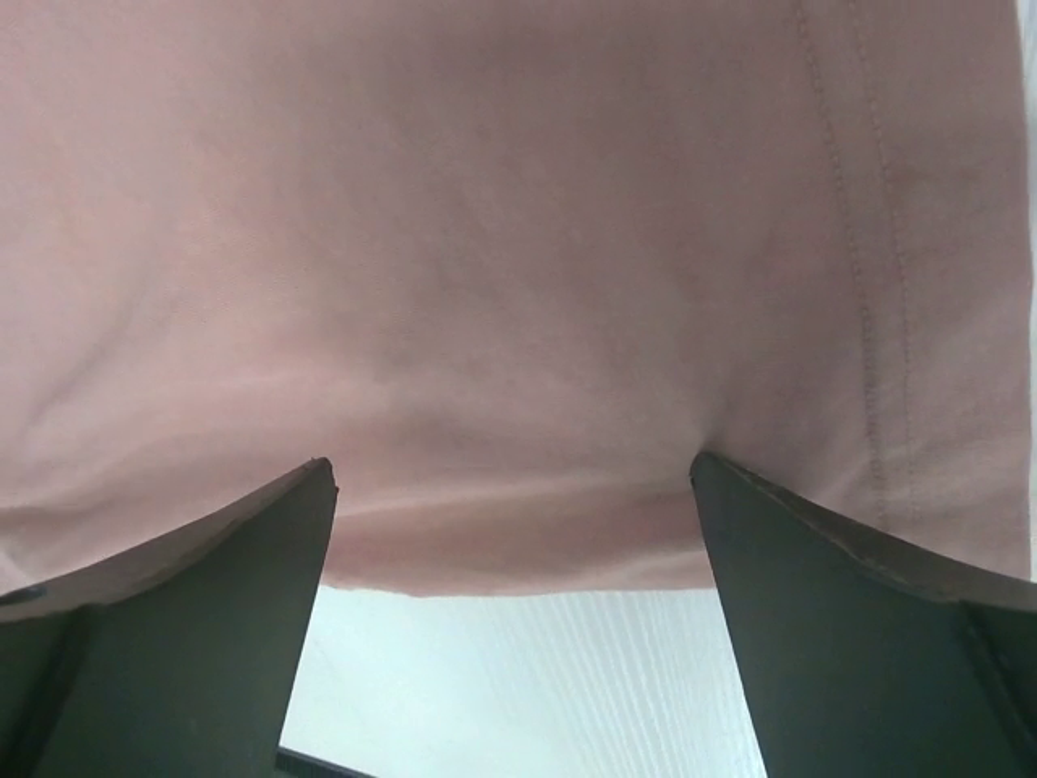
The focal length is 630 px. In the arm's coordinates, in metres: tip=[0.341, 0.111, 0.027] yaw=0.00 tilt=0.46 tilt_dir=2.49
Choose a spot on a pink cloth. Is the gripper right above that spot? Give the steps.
Pink cloth: pixel (498, 255)
Spot straight below the gripper: (530, 444)
Error right in the picture: about -0.010 m
Error up in the picture: about 0.046 m
Picture right, in the arm's axes = (cos(yaw), sin(yaw)) = (cos(0.00), sin(0.00)) = (1.000, 0.000)
Picture up, in the arm's axes = (-sin(yaw), cos(yaw)) = (0.000, 1.000)
Move = error right * picture right + error up * picture up = -0.010 * (1.000, 0.000) + 0.046 * (0.000, 1.000) = (-0.010, 0.046) m
Target = tip + move = (0.341, 0.111) + (-0.010, 0.046) = (0.331, 0.157) m
Distance to move = sqrt((-0.010)^2 + 0.046^2) = 0.047 m
Lined up (within 0.02 m)? 0.047 >= 0.02, so no
